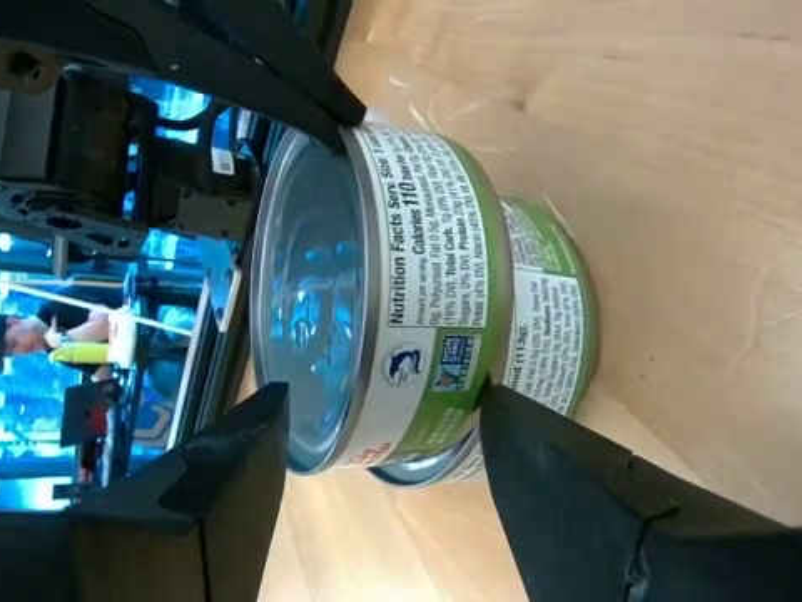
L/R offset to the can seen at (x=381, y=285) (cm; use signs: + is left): 0.2
